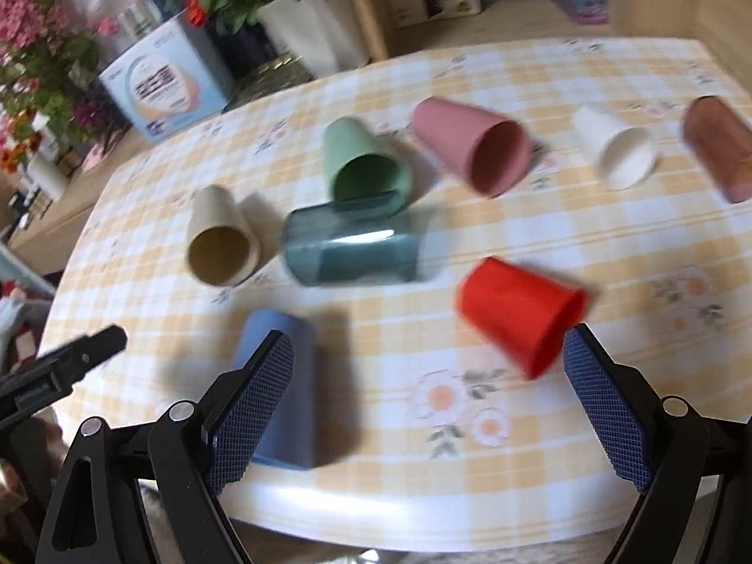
1. What is the distance between the white cup at pixel column 619, row 151 and the beige cup at pixel column 222, row 242, measured point to point (millimeters)? Roughly is fine. Digits only.
398
2. Check whether the width of the pink cup at pixel column 459, row 138 is under 100 mm. (yes/no)
yes
3. How far is the brown cup at pixel column 728, row 148 to the green cup at pixel column 363, row 167 (millimeters)? Roughly is fine. Digits only.
346
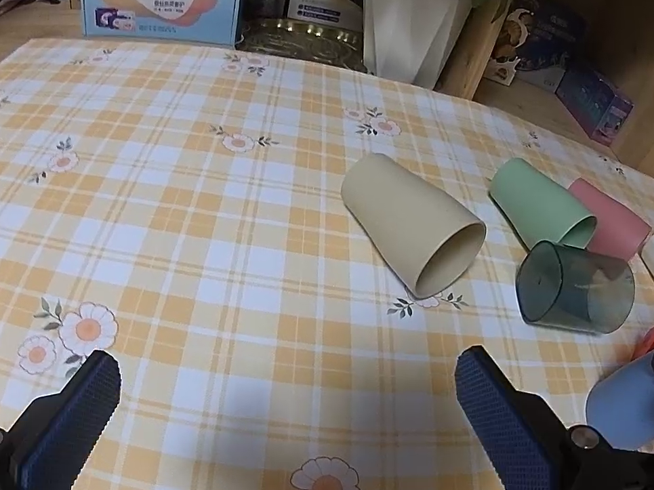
4. What is the distance between the blue cup at pixel column 617, row 415 and the beige cup at pixel column 425, row 235, measured point to point (millimeters)? Roughly is fine. Digits only.
210
5. Check whether the width of the beige cup at pixel column 425, row 235 is under 30 mm. (yes/no)
no
